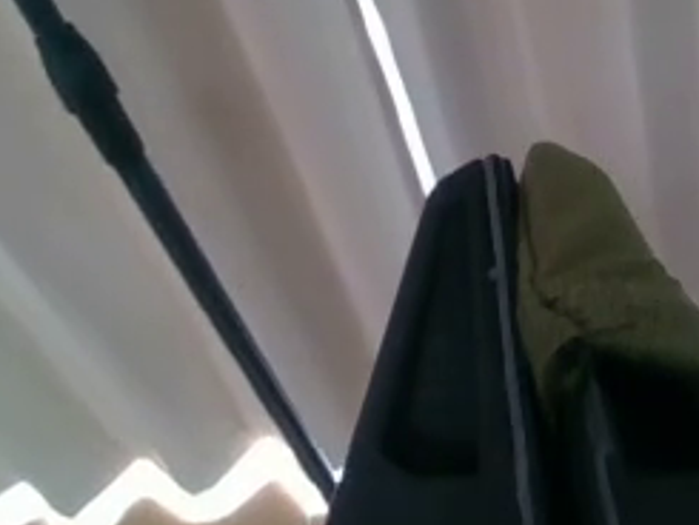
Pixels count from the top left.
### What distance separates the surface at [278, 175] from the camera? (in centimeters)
Approximately 91.6 cm.

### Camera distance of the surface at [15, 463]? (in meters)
Approximately 1.238 m.

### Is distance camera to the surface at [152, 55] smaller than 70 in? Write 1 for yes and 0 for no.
1

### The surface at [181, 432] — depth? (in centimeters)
Approximately 120.8 cm.

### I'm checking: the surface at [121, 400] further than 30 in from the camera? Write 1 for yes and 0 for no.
1

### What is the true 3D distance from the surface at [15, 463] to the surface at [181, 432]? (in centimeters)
Approximately 21.6 cm.

